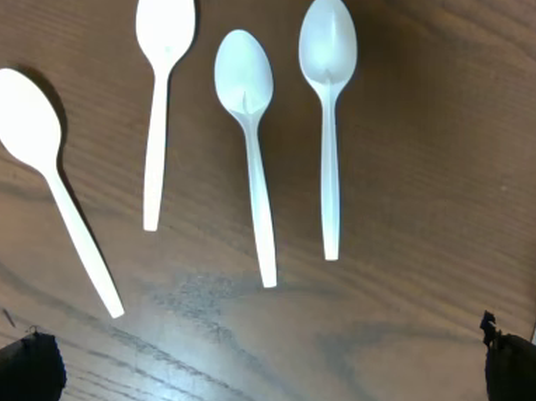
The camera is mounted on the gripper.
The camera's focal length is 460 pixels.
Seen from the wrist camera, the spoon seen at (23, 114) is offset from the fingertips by 153 mm left.
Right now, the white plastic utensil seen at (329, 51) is 237 mm from the gripper tips.
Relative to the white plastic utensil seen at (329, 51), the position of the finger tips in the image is lower.
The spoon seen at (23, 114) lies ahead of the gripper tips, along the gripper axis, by 206 mm.
